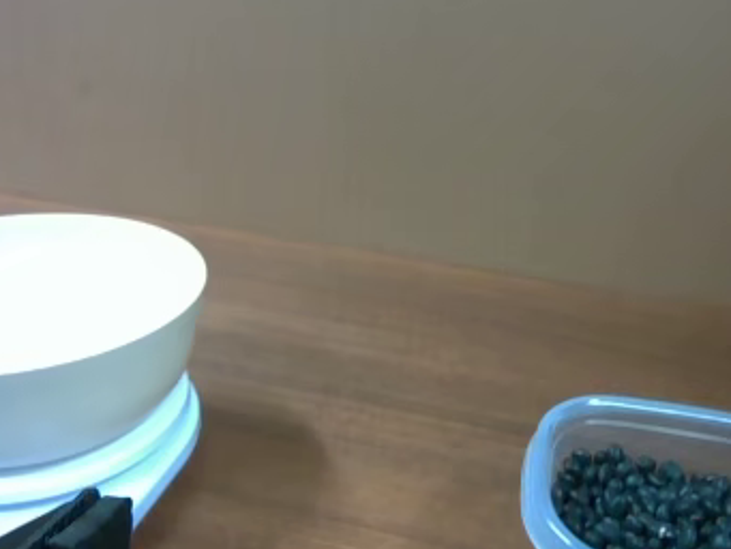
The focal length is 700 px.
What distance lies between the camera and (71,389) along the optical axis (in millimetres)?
293

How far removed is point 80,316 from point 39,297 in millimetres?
24

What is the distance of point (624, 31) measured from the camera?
1.693 ft

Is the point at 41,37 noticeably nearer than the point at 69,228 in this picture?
No

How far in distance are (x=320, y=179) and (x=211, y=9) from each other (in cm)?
16.7

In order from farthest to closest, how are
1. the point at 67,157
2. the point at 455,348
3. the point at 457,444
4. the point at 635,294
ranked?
the point at 67,157 > the point at 635,294 > the point at 455,348 > the point at 457,444

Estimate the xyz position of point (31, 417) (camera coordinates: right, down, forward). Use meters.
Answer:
(-0.132, 0.057, 0.292)

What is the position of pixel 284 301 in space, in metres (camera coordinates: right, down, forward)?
(-0.062, 0.021, 0.561)

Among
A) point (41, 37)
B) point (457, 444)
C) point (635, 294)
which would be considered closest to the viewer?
point (457, 444)

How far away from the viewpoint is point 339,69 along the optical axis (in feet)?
1.951

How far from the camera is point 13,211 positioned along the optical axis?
700 millimetres

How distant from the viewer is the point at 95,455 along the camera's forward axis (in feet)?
1.068

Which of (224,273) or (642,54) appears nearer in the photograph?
(642,54)

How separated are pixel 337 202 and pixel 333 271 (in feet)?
0.230

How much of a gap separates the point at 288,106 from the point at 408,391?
29.4 cm

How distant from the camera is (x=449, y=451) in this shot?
15.72 inches

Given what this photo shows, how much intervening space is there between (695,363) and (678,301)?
105 mm

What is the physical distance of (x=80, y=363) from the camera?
28.8 cm

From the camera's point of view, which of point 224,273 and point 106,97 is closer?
point 224,273

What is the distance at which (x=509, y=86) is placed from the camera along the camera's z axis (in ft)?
1.834

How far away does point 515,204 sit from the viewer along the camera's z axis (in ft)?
1.959

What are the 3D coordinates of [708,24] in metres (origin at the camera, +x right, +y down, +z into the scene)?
(0.258, -0.188, 0.497)

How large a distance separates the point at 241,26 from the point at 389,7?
5.14 inches
